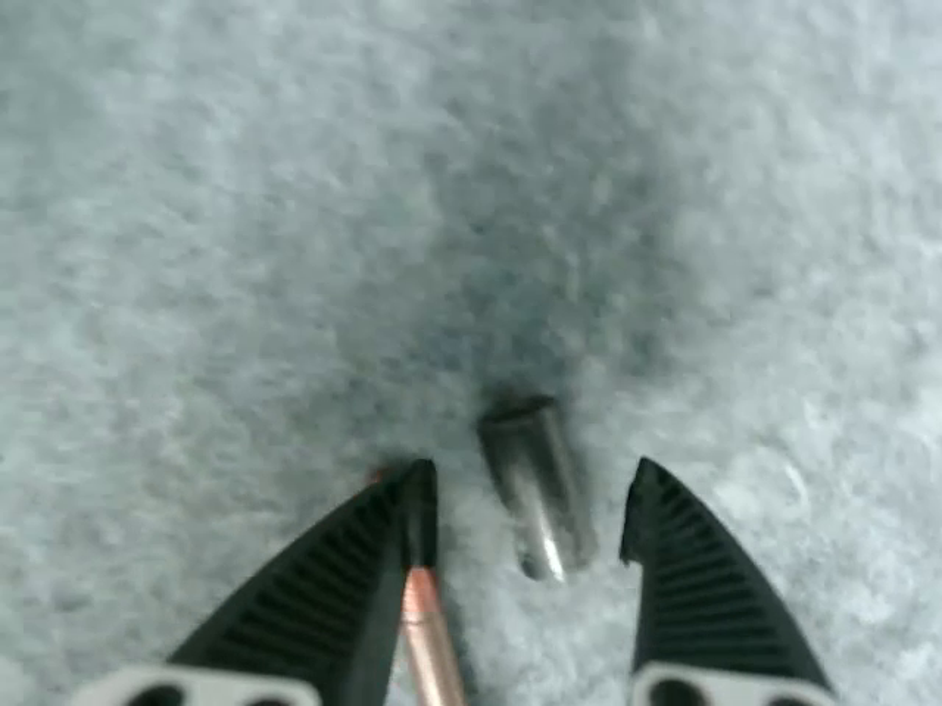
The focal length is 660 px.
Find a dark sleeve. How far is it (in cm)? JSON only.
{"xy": [537, 499], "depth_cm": 13.4}
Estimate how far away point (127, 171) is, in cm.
12.4
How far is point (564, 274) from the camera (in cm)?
14.1
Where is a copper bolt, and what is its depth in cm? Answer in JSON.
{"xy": [427, 630], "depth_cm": 13.4}
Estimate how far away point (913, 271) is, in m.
0.158
